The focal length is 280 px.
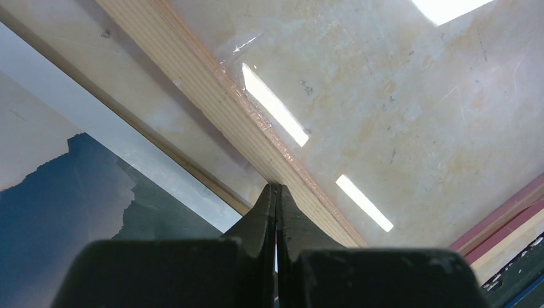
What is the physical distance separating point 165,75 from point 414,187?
18.5 centimetres

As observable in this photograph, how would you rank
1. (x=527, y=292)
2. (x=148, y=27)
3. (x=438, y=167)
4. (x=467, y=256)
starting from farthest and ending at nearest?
1. (x=527, y=292)
2. (x=467, y=256)
3. (x=438, y=167)
4. (x=148, y=27)

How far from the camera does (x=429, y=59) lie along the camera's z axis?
0.17 m

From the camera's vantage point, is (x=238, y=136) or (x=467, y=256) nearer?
(x=238, y=136)

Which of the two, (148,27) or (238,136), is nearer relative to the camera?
(148,27)

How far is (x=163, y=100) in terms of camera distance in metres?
0.13

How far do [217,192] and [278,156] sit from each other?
4.3 centimetres

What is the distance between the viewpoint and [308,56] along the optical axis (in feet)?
0.48

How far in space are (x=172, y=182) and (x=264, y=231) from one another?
3.28 inches

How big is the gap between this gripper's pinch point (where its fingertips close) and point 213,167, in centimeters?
3.8

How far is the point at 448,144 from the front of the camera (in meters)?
0.20

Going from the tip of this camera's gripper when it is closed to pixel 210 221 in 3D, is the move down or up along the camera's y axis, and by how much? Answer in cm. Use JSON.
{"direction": "down", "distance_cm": 2.1}

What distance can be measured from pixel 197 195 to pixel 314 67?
3.78 inches

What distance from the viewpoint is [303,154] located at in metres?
0.17

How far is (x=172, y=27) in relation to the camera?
116mm

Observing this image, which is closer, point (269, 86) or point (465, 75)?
point (269, 86)

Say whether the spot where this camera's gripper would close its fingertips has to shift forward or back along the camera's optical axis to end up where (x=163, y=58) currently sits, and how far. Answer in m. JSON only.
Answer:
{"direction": "back", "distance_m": 0.030}

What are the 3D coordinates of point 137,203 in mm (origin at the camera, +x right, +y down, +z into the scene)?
(-75, 27, 148)

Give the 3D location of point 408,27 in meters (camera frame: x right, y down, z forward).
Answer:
(0.075, -0.072, 0.157)

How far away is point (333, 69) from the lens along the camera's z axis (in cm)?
15.4

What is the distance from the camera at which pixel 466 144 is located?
0.676 ft

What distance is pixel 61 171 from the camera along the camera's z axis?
131mm

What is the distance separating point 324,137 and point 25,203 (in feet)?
0.52

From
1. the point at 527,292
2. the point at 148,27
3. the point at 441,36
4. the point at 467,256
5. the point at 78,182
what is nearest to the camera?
the point at 148,27

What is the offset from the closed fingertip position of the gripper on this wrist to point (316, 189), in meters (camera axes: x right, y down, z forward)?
(0.026, 0.004, 0.030)

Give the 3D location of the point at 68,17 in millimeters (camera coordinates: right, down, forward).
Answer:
(-84, -55, 111)

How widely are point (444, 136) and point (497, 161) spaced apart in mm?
69
